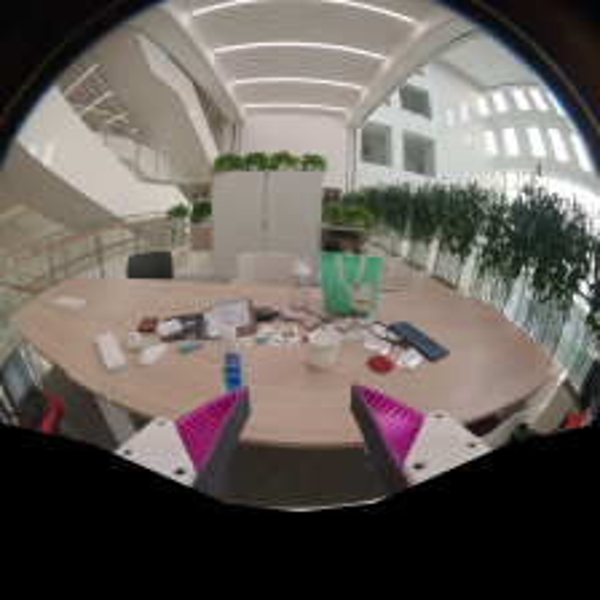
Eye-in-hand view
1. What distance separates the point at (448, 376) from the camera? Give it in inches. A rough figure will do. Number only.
25
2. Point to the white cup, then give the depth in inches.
(325, 346), 25 inches
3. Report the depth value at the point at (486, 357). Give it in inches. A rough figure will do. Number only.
28
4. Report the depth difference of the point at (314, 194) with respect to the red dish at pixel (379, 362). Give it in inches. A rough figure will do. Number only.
92
